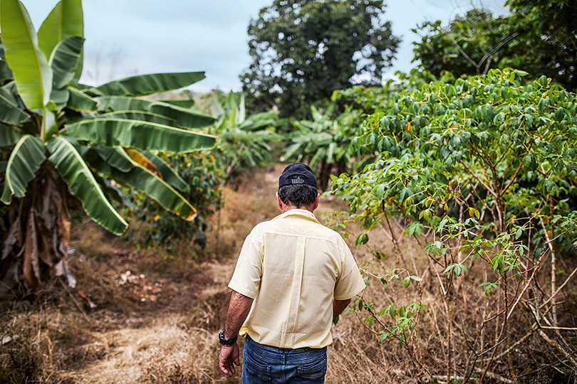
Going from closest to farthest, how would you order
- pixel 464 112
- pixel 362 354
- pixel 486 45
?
pixel 464 112, pixel 362 354, pixel 486 45

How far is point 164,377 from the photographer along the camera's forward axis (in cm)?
288

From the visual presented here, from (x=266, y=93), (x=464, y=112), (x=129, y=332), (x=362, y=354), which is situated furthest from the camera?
(x=266, y=93)

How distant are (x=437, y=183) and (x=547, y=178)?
0.79 metres

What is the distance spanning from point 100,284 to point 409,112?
4.64m

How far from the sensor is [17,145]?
3.80 metres

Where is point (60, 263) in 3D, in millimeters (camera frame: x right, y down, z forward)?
(-2894, 910, 4457)

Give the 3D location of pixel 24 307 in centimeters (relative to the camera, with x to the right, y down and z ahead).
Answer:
(-306, 134, 406)

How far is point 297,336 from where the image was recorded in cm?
175

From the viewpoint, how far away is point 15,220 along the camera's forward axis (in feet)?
14.6

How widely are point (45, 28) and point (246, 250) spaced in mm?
4911

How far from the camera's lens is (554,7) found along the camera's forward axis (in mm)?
4281

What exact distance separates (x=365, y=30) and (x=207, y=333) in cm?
1741

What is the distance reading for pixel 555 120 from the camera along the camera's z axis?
228cm

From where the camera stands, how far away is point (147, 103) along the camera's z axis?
5.36 metres

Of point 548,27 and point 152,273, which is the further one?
point 152,273

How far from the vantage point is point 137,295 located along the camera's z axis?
5000mm

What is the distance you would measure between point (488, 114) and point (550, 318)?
2.22 meters

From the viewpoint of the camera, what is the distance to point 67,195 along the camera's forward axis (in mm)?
4918

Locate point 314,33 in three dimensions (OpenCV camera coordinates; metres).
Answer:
(1.29, -7.85, 17.36)

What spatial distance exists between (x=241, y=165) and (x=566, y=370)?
1165cm

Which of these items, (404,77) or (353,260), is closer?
(353,260)
